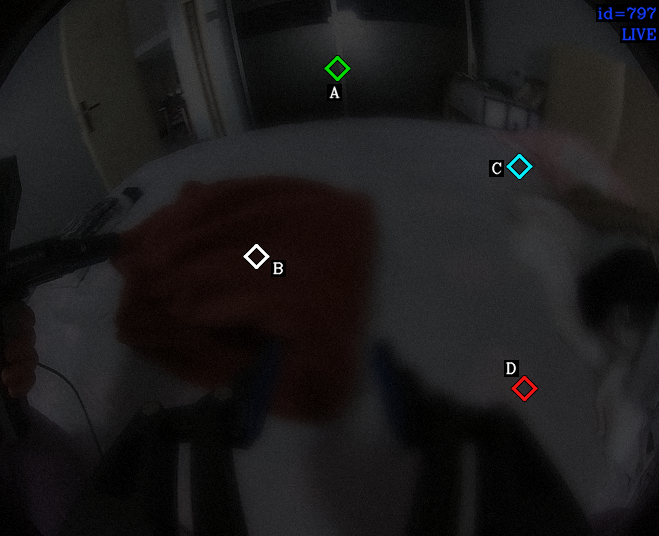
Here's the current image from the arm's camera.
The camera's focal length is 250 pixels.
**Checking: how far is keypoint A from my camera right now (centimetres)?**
128.4 cm.

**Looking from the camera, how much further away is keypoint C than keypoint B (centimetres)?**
28.0 cm.

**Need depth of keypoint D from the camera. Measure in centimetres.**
17.4 cm.

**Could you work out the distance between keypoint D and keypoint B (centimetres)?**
28.8 cm.

